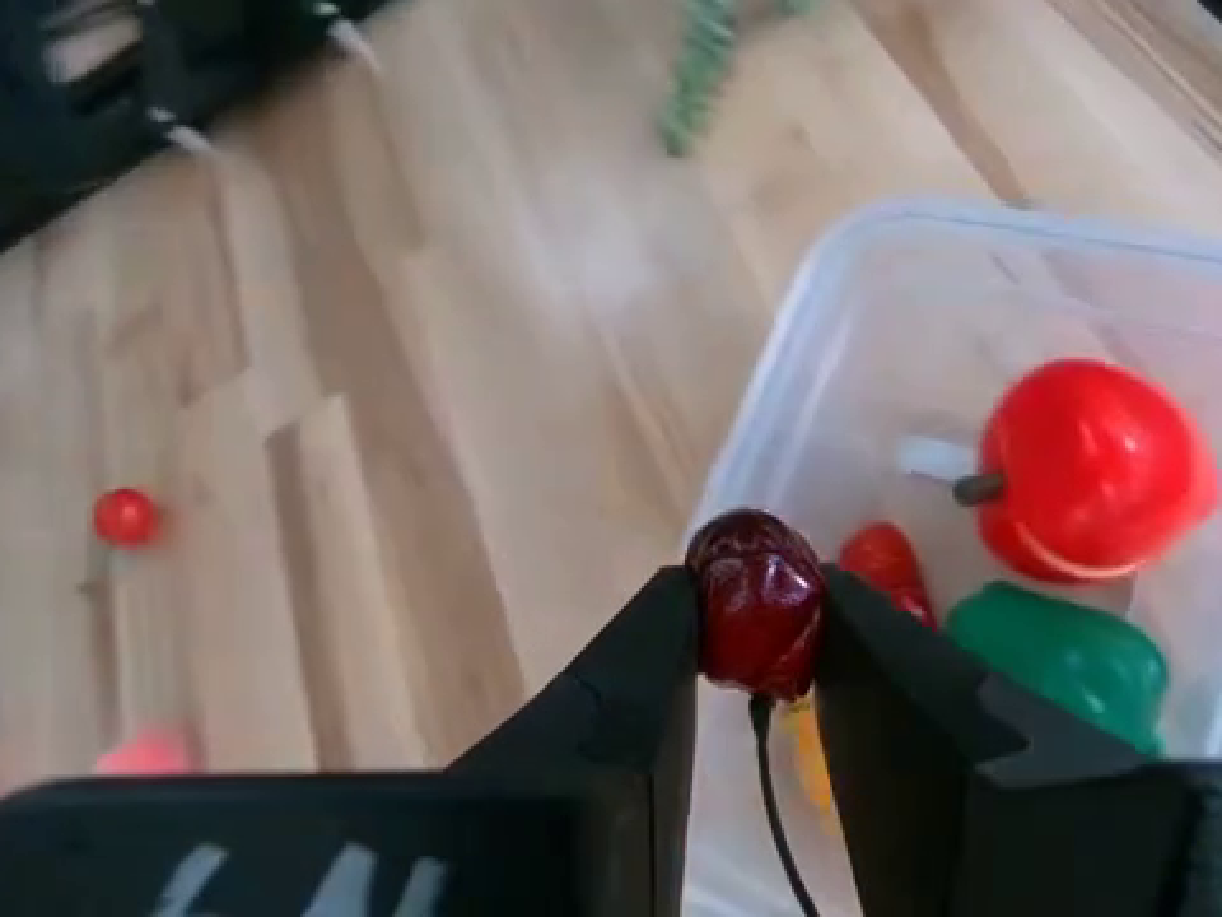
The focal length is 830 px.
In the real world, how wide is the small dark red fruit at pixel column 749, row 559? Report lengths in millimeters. Width-wise, the small dark red fruit at pixel column 749, row 559 comes in at 14 mm.
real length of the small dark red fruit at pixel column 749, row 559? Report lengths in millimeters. Lengthwise, the small dark red fruit at pixel column 749, row 559 comes in at around 23 mm.
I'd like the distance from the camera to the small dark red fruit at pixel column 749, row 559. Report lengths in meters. From the lens, the small dark red fruit at pixel column 749, row 559 is about 0.099 m away.
